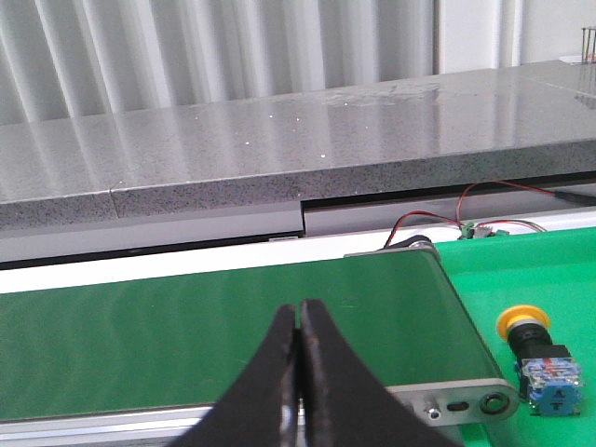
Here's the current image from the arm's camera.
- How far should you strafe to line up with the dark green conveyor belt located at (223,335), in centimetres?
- 5.4 cm left
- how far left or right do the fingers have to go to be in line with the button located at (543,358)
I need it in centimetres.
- 16.7 cm right
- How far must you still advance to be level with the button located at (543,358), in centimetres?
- Approximately 16.7 cm
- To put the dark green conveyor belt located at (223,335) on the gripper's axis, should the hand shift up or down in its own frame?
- Down
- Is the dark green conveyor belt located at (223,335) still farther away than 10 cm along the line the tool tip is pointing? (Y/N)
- Y
